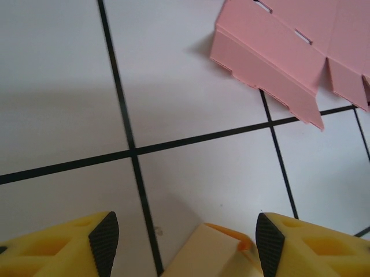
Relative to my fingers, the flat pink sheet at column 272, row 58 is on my right.
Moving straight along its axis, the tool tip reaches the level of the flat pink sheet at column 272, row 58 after 5 inches.
